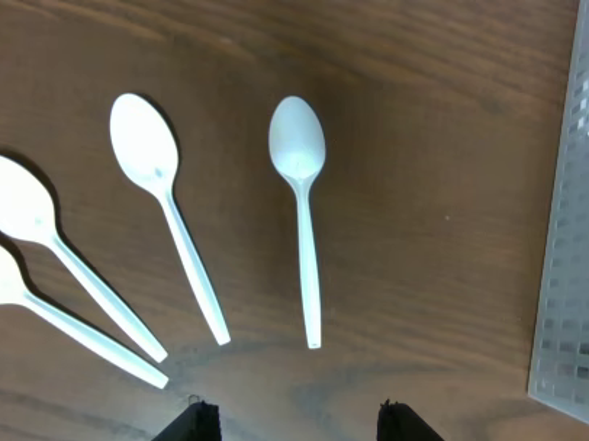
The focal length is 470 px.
The side-to-side move that centers the gripper on the white handle seen at [105, 347] is 4.6 in to the left.
Relative to the gripper, the white plastic spoon seen at [10, 196] is on the left.
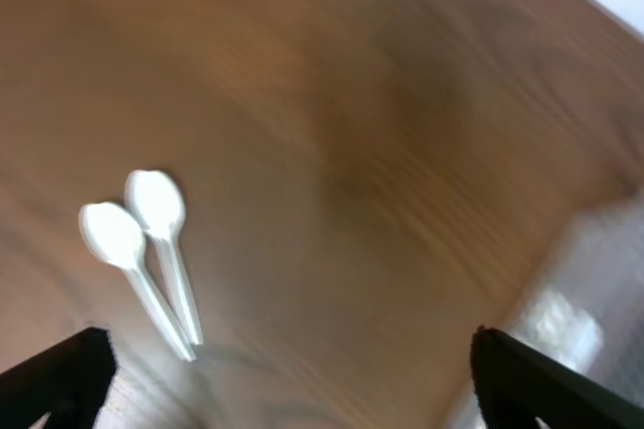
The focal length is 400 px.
The side-to-side move that centers the gripper on the spoon seen at [110, 230] is 6.5 in to the left.
